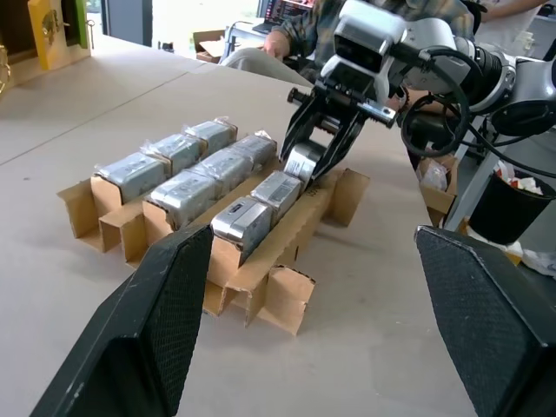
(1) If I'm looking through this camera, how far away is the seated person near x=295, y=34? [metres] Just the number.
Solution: 1.075
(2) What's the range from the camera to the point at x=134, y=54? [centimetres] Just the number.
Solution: 62.7
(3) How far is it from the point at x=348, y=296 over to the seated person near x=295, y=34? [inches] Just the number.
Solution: 41.1
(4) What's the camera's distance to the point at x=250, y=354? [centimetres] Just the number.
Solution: 18.3
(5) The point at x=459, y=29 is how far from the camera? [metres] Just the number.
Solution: 0.914
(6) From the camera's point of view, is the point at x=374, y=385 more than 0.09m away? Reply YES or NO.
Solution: YES.
